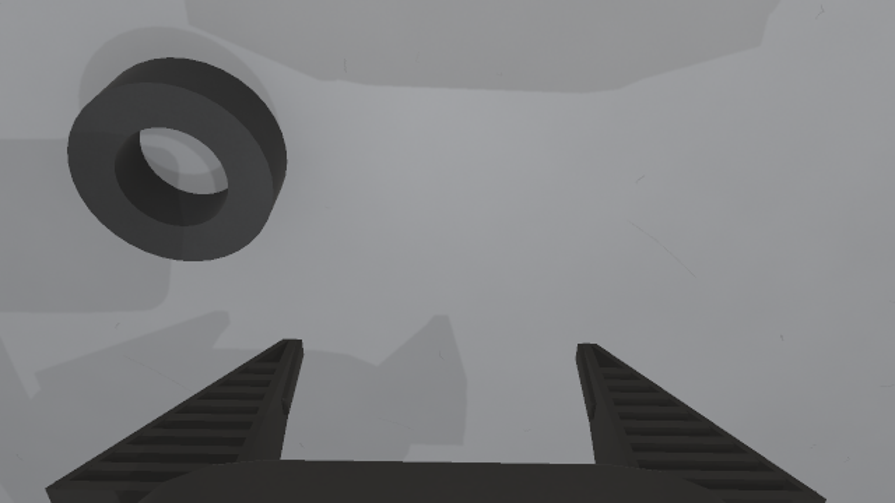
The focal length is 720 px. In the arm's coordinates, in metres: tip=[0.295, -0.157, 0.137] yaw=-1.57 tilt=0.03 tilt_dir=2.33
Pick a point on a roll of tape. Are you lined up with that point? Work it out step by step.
Roll of tape: at (153, 200)
Spot straight below the gripper: (448, 180)
Offset right in the image ≈ -0.089 m
Offset up in the image ≈ -0.004 m
Image right, in the arm's axes = (cos(yaw), sin(yaw)) = (cos(-1.57), sin(-1.57)) = (0.001, -1.000)
Image up, in the arm's axes = (-sin(yaw), cos(yaw)) = (1.000, 0.001)
Move = offset right * image right + offset up * image up = -0.089 * (0.001, -1.000) + (-0.004) * (1.000, 0.001) = (-0.004, 0.089) m
New position = tip + move = (0.295, -0.157) + (-0.004, 0.089) = (0.291, -0.068) m
Length of the move = sqrt((-0.004)^2 + 0.089^2) = 0.089 m
Lined up (within 0.02 m)? 0.089 >= 0.02, so no
